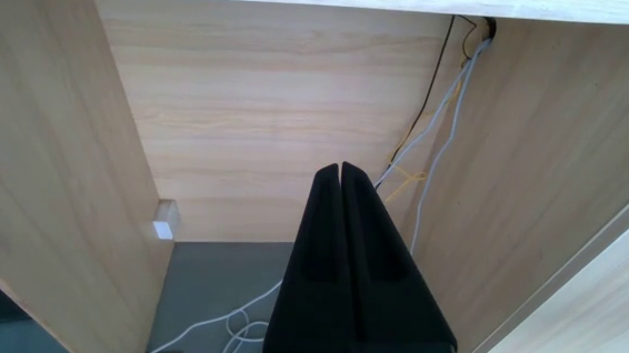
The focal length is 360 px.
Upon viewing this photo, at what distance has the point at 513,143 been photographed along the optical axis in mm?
644

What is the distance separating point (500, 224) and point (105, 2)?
2.786 ft

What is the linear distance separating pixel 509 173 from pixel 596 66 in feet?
0.703

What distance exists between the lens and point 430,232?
0.949m

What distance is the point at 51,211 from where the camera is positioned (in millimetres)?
592

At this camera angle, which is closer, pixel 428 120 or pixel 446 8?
pixel 446 8

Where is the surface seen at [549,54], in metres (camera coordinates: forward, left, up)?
(0.582, -0.368, 0.189)

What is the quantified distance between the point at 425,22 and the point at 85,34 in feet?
2.117

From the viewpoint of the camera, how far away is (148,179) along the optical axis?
97.4 cm

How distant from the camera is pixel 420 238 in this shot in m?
1.013

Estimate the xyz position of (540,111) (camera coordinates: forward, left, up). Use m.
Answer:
(0.589, -0.361, 0.103)

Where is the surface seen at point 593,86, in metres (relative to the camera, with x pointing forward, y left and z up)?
(0.495, -0.373, 0.121)

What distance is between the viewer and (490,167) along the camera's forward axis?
27.82 inches

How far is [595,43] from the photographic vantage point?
50.2cm

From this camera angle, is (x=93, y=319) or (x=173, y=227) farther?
(x=173, y=227)

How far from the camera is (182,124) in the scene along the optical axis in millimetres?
897

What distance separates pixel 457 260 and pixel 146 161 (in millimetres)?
796

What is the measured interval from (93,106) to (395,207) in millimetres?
818

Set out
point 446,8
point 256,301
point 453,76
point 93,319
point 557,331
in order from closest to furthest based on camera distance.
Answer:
point 446,8, point 557,331, point 93,319, point 453,76, point 256,301

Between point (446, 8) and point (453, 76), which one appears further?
point (453, 76)

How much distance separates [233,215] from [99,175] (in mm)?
454

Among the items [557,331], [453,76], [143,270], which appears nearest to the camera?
[557,331]

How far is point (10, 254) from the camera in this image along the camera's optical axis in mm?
512
